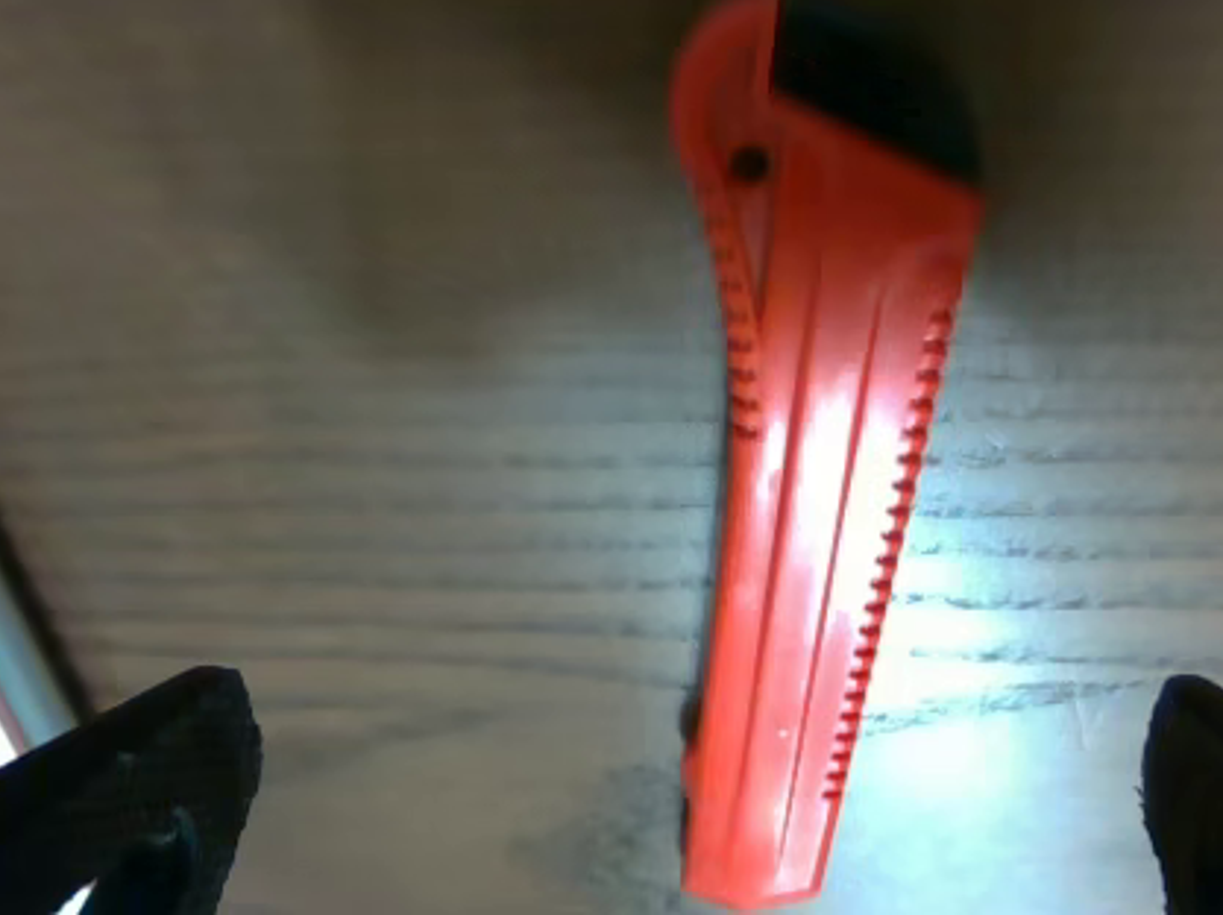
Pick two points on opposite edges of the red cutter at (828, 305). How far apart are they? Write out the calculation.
Physical size ≈ 12.0 cm
Opposite edges: (824, 6), (837, 815)
Apparent size = sqrt((837 - 824)^2 + (815 - 6)^2) = 809 px
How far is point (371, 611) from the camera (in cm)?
15.6
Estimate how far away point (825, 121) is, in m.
0.11
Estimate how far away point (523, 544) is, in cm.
15.0
